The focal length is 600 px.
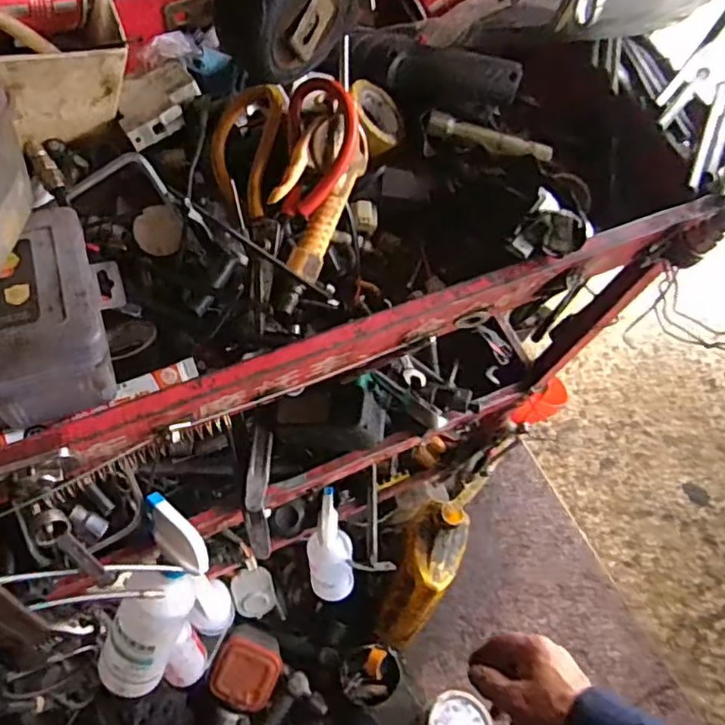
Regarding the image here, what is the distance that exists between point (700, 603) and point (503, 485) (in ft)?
1.648

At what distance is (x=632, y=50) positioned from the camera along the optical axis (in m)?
0.537

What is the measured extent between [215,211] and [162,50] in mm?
158

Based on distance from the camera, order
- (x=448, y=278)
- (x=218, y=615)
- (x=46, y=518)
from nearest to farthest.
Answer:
1. (x=46, y=518)
2. (x=448, y=278)
3. (x=218, y=615)

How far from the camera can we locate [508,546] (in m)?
1.504

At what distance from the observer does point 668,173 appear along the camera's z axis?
0.508 m

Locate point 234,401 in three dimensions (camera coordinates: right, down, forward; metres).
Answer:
(-0.081, 0.023, 0.373)

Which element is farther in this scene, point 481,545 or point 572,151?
point 481,545

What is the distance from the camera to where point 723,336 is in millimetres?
1901

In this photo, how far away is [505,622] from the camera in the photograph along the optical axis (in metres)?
1.419

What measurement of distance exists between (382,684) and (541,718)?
32.91 inches

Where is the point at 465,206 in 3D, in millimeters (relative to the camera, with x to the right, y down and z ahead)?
(77, -121, 465)

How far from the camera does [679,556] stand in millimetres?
1588

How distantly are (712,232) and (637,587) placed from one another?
128.8cm

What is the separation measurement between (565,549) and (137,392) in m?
1.374

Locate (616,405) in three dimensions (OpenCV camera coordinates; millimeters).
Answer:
(681, 106, 1742)

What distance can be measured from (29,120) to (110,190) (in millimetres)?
72

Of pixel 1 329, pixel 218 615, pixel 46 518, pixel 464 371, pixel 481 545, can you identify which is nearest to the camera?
pixel 1 329

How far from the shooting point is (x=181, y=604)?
0.620 m

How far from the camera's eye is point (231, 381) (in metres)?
0.348

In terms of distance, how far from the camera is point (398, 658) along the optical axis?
132.3 cm

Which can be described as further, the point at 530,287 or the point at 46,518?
the point at 530,287

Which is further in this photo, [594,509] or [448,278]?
[594,509]
